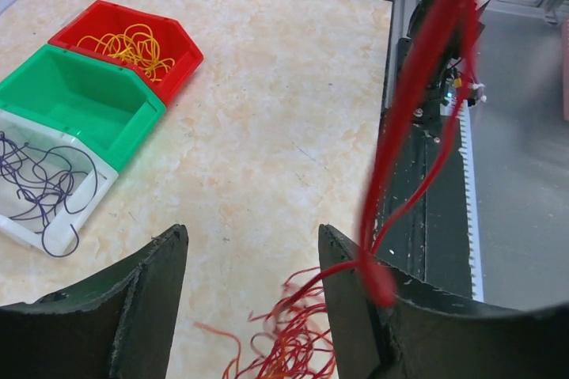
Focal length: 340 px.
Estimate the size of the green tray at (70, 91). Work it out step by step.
True size ≈ 18.7 cm
Edges: (19, 66), (148, 133)
Size in pixels = √((148 - 19)² + (133 - 66)²) = 145 px
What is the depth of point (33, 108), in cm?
47.4
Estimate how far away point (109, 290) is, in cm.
7.8
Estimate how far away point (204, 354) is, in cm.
34.9
